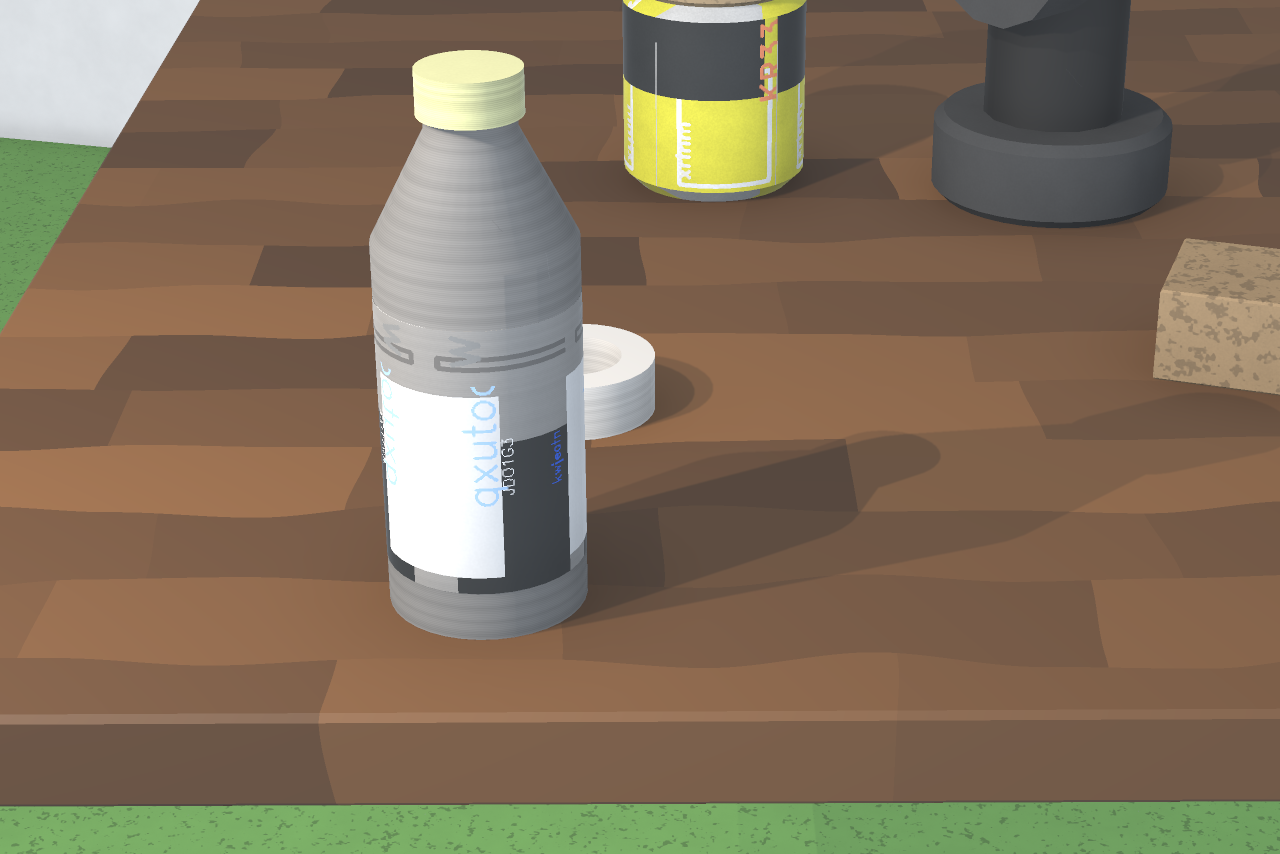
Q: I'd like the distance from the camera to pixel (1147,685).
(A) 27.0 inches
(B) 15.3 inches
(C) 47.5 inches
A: A
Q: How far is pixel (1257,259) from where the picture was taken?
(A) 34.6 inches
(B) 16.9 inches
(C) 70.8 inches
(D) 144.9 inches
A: A
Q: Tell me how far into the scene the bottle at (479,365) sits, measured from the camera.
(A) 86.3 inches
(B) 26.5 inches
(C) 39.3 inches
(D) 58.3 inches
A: B
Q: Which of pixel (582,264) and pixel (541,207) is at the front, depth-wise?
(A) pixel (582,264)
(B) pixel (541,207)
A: B
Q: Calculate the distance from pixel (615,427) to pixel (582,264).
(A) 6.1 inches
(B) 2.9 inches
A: A
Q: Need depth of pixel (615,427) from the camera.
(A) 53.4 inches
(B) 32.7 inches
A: B
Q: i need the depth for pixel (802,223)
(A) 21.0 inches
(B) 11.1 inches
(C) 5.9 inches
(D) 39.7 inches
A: D
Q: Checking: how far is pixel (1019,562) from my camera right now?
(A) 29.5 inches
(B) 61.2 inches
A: A
